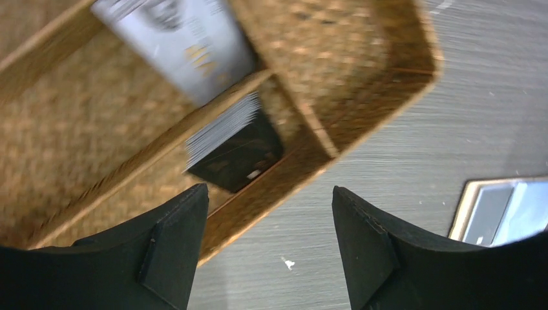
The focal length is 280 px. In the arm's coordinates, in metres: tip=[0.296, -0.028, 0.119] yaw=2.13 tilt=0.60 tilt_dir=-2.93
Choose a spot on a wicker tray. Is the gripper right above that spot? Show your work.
Wicker tray: at (99, 122)
Going straight down, the gripper lands at: (249, 153)
Offset right in the picture ≈ -0.112 m
Offset up in the picture ≈ 0.021 m
Picture right, in the arm's axes = (cos(yaw), sin(yaw)) = (cos(2.13), sin(2.13)) = (-0.531, 0.848)
Picture up, in the arm's axes = (-sin(yaw), cos(yaw)) = (-0.848, -0.531)
Move = offset right × picture right + offset up × picture up = -0.112 × (-0.531, 0.848) + 0.021 × (-0.848, -0.531) = (0.042, -0.106) m
Goal = tip + move = (0.296, -0.028) + (0.042, -0.106) = (0.338, -0.134) m
Distance to move = √(0.042² + (-0.106)²) = 0.114 m
Lined up (within 0.02 m)? 0.114 ≥ 0.02, so no
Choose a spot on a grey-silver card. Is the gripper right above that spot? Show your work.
Grey-silver card: at (183, 33)
Going straight down, the gripper lands at: (249, 153)
Offset right in the picture ≈ -0.040 m
Offset up in the picture ≈ 0.082 m
Picture right, in the arm's axes = (cos(yaw), sin(yaw)) = (cos(2.13), sin(2.13)) = (-0.531, 0.848)
Picture up, in the arm's axes = (-sin(yaw), cos(yaw)) = (-0.848, -0.531)
Move = offset right × picture right + offset up × picture up = -0.040 × (-0.531, 0.848) + 0.082 × (-0.848, -0.531) = (-0.048, -0.077) m
Goal = tip + move = (0.296, -0.028) + (-0.048, -0.077) = (0.248, -0.105) m
Distance to move = √((-0.048)² + (-0.077)²) = 0.091 m
Lined up (within 0.02 m)? 0.091 ≥ 0.02, so no
